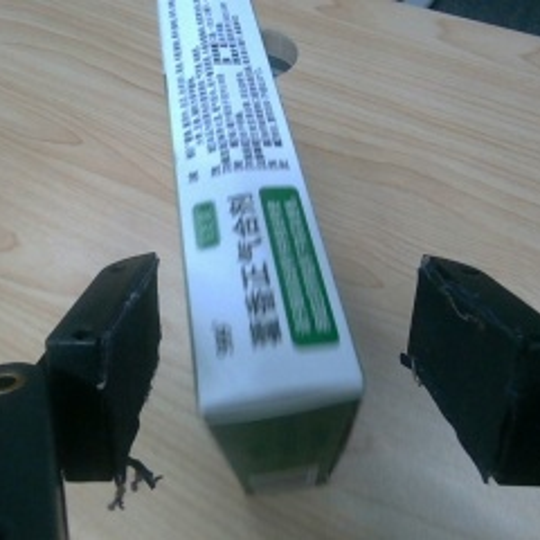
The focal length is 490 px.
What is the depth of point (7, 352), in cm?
18.7
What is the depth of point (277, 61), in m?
0.273
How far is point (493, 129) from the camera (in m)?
0.235
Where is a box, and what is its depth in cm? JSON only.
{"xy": [280, 381], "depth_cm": 7.8}
